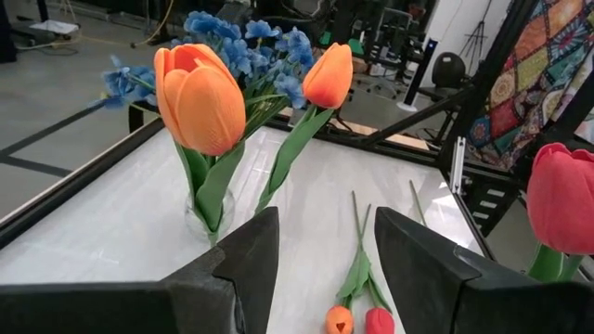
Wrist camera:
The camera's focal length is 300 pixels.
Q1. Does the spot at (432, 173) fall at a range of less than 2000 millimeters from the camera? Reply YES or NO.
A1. YES

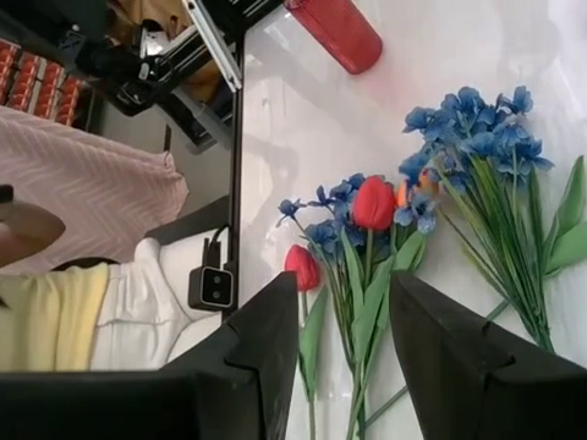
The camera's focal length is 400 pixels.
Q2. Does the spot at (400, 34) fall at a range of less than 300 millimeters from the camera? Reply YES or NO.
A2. NO

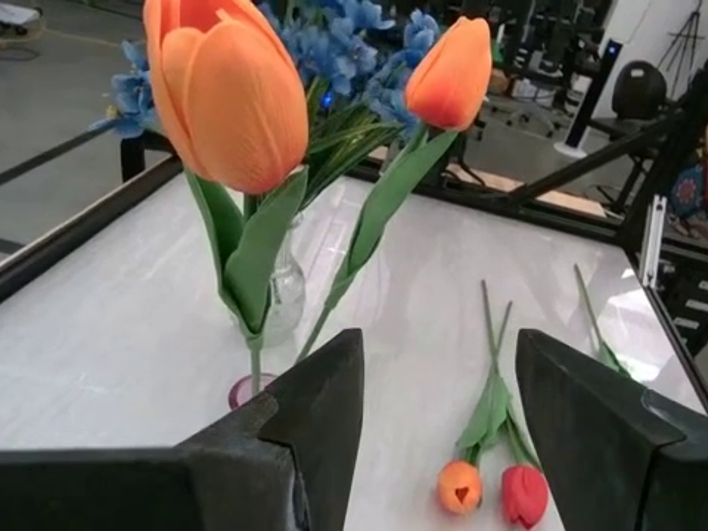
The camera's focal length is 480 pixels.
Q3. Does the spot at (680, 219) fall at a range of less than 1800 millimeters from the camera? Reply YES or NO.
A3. NO

